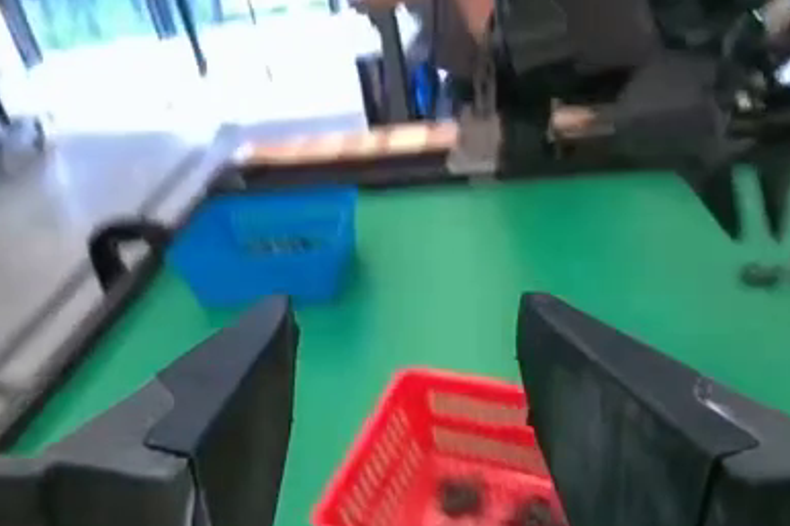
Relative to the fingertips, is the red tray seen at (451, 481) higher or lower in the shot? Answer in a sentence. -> The red tray seen at (451, 481) is lower in the shot.
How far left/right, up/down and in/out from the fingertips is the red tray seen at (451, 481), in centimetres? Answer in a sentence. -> I'd say 5.0 cm to the right, 21.5 cm down and 20.1 cm forward.
